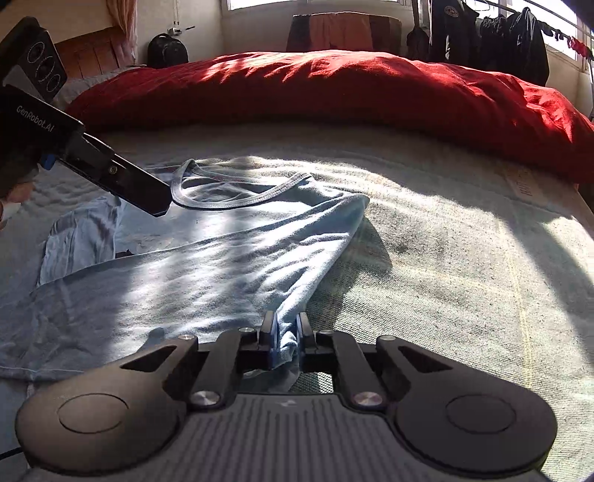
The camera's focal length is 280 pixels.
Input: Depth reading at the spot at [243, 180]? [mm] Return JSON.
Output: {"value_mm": 321}
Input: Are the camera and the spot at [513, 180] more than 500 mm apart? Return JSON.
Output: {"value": false}
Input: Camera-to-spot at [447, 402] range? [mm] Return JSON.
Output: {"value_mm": 49}
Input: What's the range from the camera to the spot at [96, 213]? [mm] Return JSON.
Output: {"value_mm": 299}
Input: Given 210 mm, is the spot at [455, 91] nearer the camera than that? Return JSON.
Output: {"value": false}
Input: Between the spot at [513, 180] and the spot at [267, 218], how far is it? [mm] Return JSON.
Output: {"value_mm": 389}
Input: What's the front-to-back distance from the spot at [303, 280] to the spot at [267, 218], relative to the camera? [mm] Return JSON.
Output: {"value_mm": 68}
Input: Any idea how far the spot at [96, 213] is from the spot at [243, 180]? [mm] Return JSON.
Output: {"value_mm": 204}
